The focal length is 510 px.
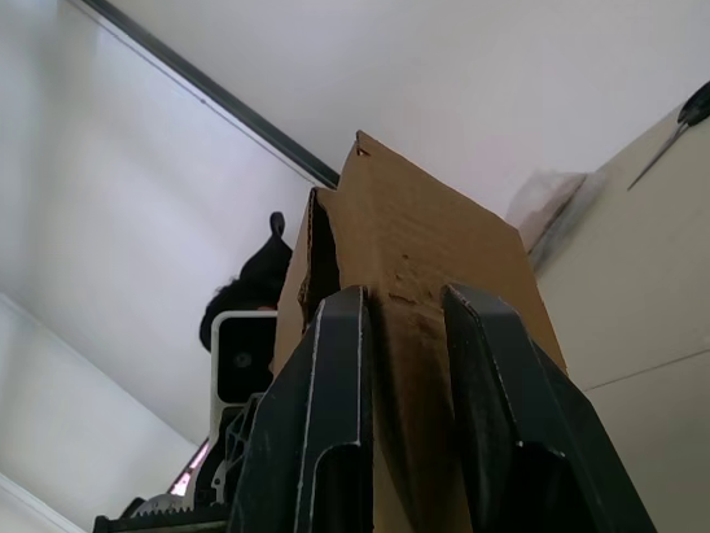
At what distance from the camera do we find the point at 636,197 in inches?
19.65

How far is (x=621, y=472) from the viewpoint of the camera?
6.0cm

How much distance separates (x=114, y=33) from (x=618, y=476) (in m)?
1.345

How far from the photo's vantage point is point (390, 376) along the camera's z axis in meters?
0.091

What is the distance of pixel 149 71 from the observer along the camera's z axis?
117.9 cm

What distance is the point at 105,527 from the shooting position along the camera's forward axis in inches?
5.75

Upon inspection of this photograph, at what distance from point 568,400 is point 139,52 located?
4.270 feet

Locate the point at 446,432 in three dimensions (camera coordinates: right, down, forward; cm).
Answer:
(1.6, 2.9, 8.8)

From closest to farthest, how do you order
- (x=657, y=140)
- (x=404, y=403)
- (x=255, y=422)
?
1. (x=255, y=422)
2. (x=404, y=403)
3. (x=657, y=140)

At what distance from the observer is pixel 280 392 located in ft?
0.226

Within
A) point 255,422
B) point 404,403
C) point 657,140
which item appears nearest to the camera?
point 255,422

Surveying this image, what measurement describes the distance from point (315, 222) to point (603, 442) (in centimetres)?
9.5

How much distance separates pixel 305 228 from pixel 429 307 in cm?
5.3

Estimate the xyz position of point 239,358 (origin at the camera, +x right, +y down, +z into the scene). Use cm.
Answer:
(-5.1, 4.1, 22.9)

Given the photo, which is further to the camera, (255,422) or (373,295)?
(373,295)

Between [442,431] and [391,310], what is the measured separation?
2.4 centimetres

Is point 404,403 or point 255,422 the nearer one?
point 255,422

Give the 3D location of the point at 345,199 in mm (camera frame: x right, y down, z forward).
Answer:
(-3, -17, 133)

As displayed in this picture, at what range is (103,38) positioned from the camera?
1178 mm

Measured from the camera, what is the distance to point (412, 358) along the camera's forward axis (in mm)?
94

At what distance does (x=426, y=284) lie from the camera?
0.109 meters

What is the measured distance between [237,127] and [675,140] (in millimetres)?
899
